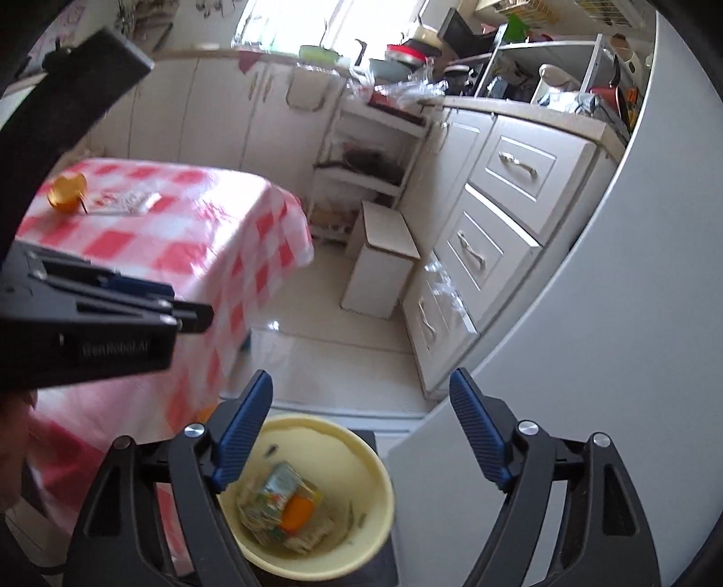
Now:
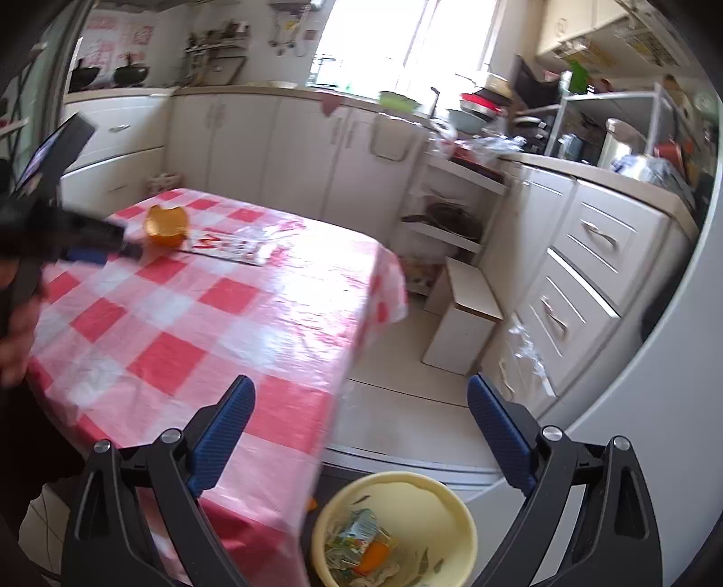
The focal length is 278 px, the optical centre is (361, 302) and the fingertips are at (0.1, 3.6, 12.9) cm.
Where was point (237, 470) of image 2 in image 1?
[79, 395]
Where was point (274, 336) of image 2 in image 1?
[136, 273]
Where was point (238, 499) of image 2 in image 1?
[78, 422]
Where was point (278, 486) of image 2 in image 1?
[107, 408]
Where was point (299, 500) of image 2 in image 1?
[125, 423]
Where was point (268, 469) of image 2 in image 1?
[102, 392]
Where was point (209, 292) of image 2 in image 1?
[91, 244]
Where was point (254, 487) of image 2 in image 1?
[89, 410]
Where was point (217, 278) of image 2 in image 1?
[102, 231]
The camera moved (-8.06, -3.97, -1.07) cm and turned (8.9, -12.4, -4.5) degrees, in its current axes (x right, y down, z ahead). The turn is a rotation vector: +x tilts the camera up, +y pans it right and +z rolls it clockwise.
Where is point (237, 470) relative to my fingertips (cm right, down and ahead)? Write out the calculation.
Match in image 1: (79, 395)
Lens distortion: too large to triangulate
Depth ~ 13.4 cm
Right of the camera ~ -7.6 cm
Down from the camera ~ 10.3 cm
From the fingertips = (right, down, depth) - fingertips = (-7.6, 10.3, 13.4) - (0.1, 3.6, 12.9) = (-7.7, 6.7, 0.5) cm
Between the fingers? no
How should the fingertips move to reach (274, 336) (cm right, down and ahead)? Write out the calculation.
Match in image 1: (136, 273)
Lens distortion: too large to triangulate
Depth ~ 24.8 cm
Right of the camera ~ -8.1 cm
Down from the camera ~ 3.2 cm
From the fingertips = (right, down, depth) - fingertips = (-8.1, 3.2, 24.8) - (0.1, 3.6, 12.9) = (-8.2, -0.4, 11.9) cm
Between the fingers? no
